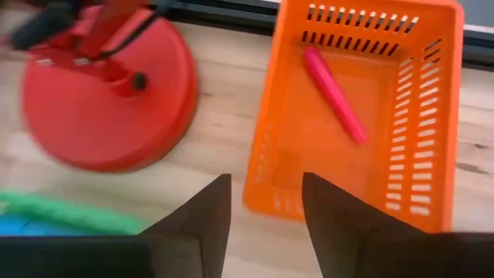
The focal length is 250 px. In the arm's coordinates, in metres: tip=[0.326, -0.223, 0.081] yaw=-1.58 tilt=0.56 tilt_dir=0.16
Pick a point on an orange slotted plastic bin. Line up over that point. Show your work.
Orange slotted plastic bin: at (388, 42)
Spot straight below the gripper: (270, 186)
Gap right in the image ≈ 0.095 m
Gap up in the image ≈ 0.110 m
Image right, in the arm's axes = (cos(yaw), sin(yaw)) = (cos(-1.58), sin(-1.58)) = (-0.009, -1.000)
Image up, in the arm's axes = (-sin(yaw), cos(yaw)) = (1.000, -0.009)
Move = gap right × image right + gap up × image up = 0.095 × (-0.009, -1.000) + 0.110 × (1.000, -0.009) = (0.109, -0.096) m
New position = tip + move = (0.326, -0.223) + (0.109, -0.096) = (0.435, -0.319) m
Length of the move = √(0.109² + (-0.096)²) = 0.145 m
Lined up before moving (within 0.02 m)? 0.145 ≥ 0.02, so no
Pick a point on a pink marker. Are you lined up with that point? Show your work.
Pink marker: at (319, 70)
Spot straight below the gripper: (270, 186)
Gap right in the image ≈ 0.043 m
Gap up in the image ≈ 0.094 m
Image right, in the arm's axes = (cos(yaw), sin(yaw)) = (cos(-1.58), sin(-1.58)) = (-0.009, -1.000)
Image up, in the arm's axes = (-sin(yaw), cos(yaw)) = (1.000, -0.009)
Move = gap right × image right + gap up × image up = 0.043 × (-0.009, -1.000) + 0.094 × (1.000, -0.009) = (0.094, -0.044) m
New position = tip + move = (0.326, -0.223) + (0.094, -0.044) = (0.420, -0.267) m
Length of the move = √(0.094² + (-0.044)²) = 0.104 m
Lined up (within 0.02 m)? 0.104 ≥ 0.02, so no
